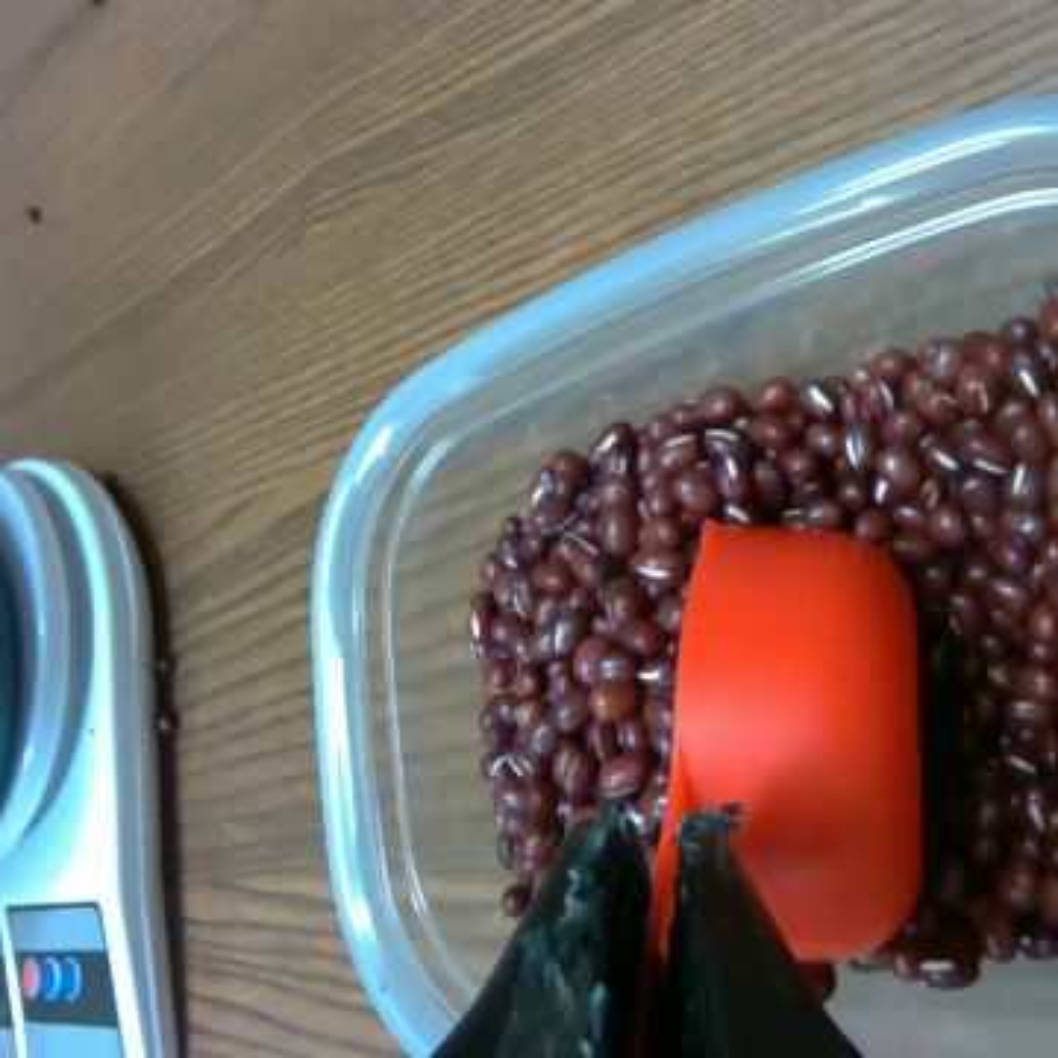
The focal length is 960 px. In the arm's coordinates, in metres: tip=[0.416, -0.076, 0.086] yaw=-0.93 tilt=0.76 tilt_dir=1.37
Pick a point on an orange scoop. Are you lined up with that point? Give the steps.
Orange scoop: at (794, 665)
Going straight down, the gripper lands at: (782, 833)
Error right in the image ≈ 0.000 m
Error up in the image ≈ 0.020 m
Image right, in the arm's axes = (cos(yaw), sin(yaw)) = (cos(-0.93), sin(-0.93)) = (0.598, -0.802)
Image up, in the arm's axes = (-sin(yaw), cos(yaw)) = (0.802, 0.598)
Move = error right × image right + error up × image up = 0.000 × (0.598, -0.802) + 0.020 × (0.802, 0.598) = (0.016, 0.012) m
Goal = tip + move = (0.416, -0.076) + (0.016, 0.012) = (0.432, -0.064) m
Distance to move = √(0.016² + 0.012²) = 0.02000 m
Lined up (within 0.02 m)? 0.02000 ≥ 0.02, so no
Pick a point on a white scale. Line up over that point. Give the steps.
White scale: at (45, 915)
Going straight down, the gripper lands at: (782, 833)
Error right in the image ≈ -0.299 m
Error up in the image ≈ -0.071 m
Image right, in the arm's axes = (cos(yaw), sin(yaw)) = (cos(-0.93), sin(-0.93)) = (0.598, -0.802)
Image up, in the arm's axes = (-sin(yaw), cos(yaw)) = (0.802, 0.598)
Move = error right × image right + error up × image up = -0.299 × (0.598, -0.802) + (-0.071) × (0.802, 0.598) = (-0.236, 0.197) m
Goal = tip + move = (0.416, -0.076) + (-0.236, 0.197) = (0.180, 0.121) m
Distance to move = √((-0.236)² + 0.197²) = 0.307 m
Lined up already (within 0.02 m)? 0.307 ≥ 0.02, so no
